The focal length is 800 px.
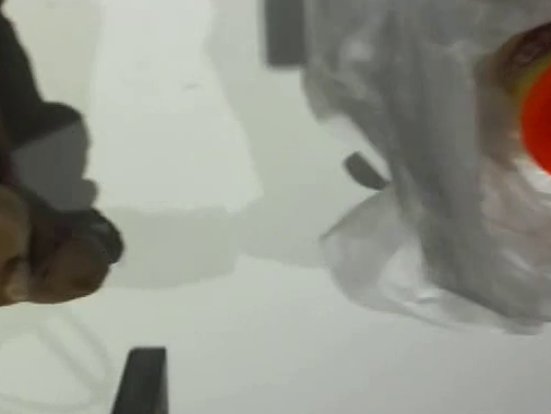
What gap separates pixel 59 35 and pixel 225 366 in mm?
194

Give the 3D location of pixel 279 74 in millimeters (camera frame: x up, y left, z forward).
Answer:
(53, -1, 332)

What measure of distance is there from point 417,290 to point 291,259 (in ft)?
0.403

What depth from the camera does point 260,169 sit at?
35.6 centimetres

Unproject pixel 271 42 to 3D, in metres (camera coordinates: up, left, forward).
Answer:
(0.065, 0.002, 0.324)

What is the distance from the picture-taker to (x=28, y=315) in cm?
39.3

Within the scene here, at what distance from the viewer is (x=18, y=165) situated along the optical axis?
34.5 centimetres

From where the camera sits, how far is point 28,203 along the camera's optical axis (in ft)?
1.078

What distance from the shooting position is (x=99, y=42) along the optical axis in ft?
1.045

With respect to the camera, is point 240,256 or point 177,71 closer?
point 177,71

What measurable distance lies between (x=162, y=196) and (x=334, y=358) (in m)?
0.135

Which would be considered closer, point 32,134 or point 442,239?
point 442,239

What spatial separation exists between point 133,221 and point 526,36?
18.2 centimetres

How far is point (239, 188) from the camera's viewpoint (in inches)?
14.17

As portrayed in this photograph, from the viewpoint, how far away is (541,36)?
30.1 centimetres

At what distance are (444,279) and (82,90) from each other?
0.548ft

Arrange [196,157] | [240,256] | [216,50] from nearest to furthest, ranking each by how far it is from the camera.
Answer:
[216,50] < [196,157] < [240,256]

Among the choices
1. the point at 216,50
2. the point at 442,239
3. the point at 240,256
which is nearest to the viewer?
the point at 442,239

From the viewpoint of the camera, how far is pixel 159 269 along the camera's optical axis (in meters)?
0.383

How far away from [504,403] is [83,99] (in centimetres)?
28.6

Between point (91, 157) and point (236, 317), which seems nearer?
point (91, 157)

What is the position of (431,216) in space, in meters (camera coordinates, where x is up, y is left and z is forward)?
(-0.003, -0.047, 0.246)

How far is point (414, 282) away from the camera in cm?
26.8
